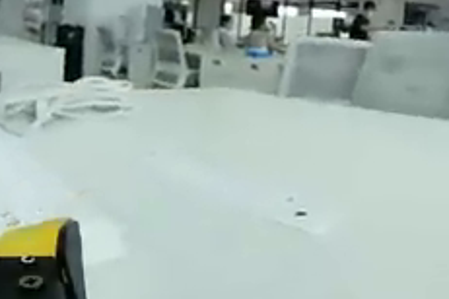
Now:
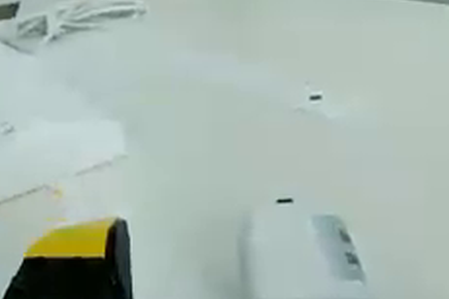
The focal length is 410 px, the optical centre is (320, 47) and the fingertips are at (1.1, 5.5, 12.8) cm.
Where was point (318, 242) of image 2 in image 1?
out of view
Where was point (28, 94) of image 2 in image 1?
[18, 179]
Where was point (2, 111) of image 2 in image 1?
out of view
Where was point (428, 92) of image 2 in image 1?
[406, 209]
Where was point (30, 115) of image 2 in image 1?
[21, 202]
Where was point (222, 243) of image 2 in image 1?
out of view
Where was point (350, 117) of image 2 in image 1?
[335, 234]
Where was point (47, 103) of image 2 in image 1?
[39, 193]
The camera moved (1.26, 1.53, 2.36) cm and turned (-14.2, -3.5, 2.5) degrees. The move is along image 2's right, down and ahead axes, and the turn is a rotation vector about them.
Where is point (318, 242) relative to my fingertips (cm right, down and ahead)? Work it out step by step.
In image 1: out of view, so can't triangulate
Depth ≈ 11.4 cm
Right of the camera ≈ -0.1 cm
Down from the camera ≈ 5.9 cm
From the fingertips = (right, down, depth) − fingertips = (-0.1, 5.9, 11.4) − (1.1, 5.5, 12.8) = (-1.2, 0.4, -1.4) cm
Between the fingers? yes
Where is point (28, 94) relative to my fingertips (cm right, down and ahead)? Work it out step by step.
In image 1: (18, 179)
Lens distortion: too large to triangulate
Depth ≈ 22.7 cm
Right of the camera ≈ -20.0 cm
Down from the camera ≈ 3.2 cm
From the fingertips = (right, down, depth) − fingertips = (-20.0, 3.2, 22.7) − (1.1, 5.5, 12.8) = (-21.1, -2.3, 9.9) cm
Between the fingers? no
